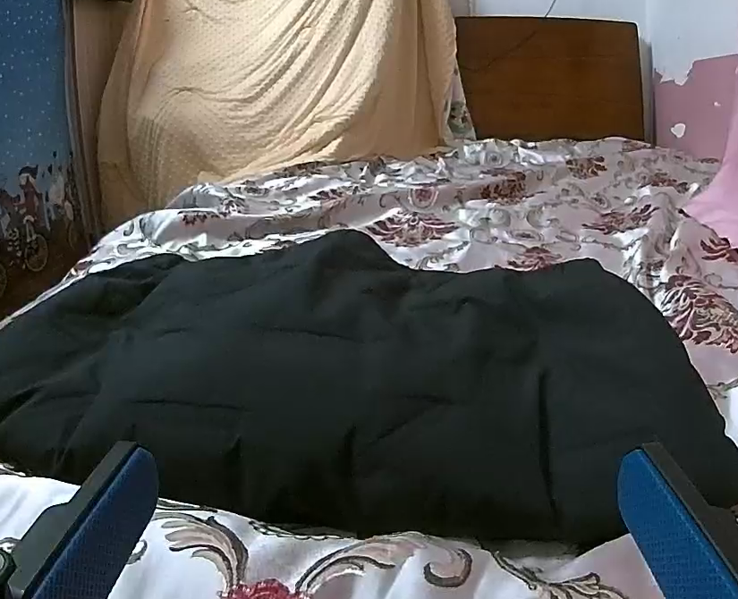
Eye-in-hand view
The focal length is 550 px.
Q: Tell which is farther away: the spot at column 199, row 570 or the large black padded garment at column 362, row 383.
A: My answer is the large black padded garment at column 362, row 383.
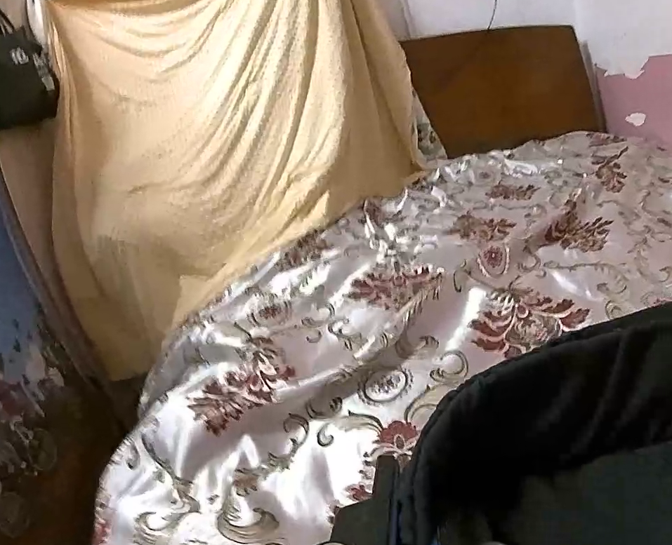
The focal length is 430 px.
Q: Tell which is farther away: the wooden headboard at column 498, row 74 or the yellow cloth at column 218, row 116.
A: My answer is the wooden headboard.
